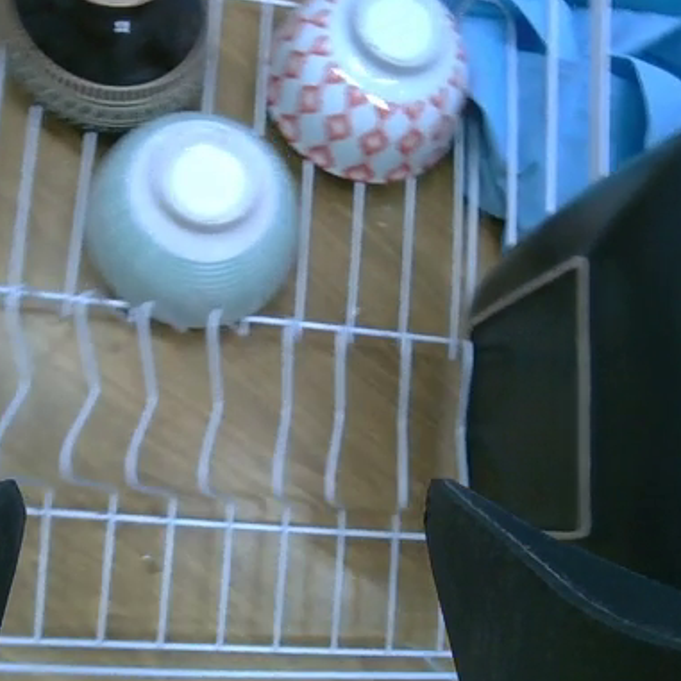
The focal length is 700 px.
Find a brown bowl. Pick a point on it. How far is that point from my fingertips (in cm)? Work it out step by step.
Where the fingertips would meet: at (221, 497), depth ≈ 14.9 cm
Brown bowl: at (104, 40), depth ≈ 32.4 cm
Ahead = object depth − fingertip depth = 32.4 − 14.9 = 17.5 cm
Right of the fingertips ≈ -6.1 cm
Down from the fingertips ≈ -18.9 cm
Straight-line distance = √(ahead² + right² + down²) = √(17.5² + (-6.1)² + (-18.9)²) = 26.5 cm
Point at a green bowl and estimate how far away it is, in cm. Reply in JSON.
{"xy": [192, 213], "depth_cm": 31.3}
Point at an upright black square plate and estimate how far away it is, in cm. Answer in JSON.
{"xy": [621, 385], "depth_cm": 23.4}
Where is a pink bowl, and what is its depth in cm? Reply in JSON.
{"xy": [365, 70], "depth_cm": 34.7}
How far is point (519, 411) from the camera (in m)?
0.29
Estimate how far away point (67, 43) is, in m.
0.33
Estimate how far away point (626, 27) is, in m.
0.38
